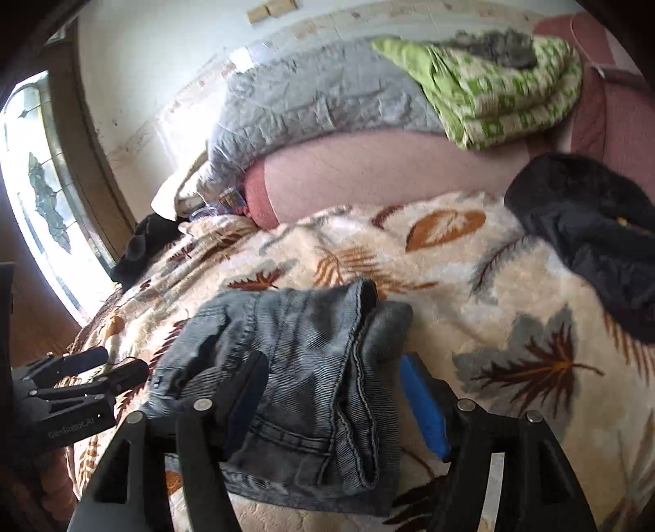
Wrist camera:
[INFO] camera-nearest of the point at column 450, row 198 and the point at column 158, row 390: the point at column 158, row 390
[INFO] camera depth of the point at column 243, row 312: 23.8cm
[INFO] distance from the point at column 243, row 312 to the point at column 158, row 390: 11.7cm
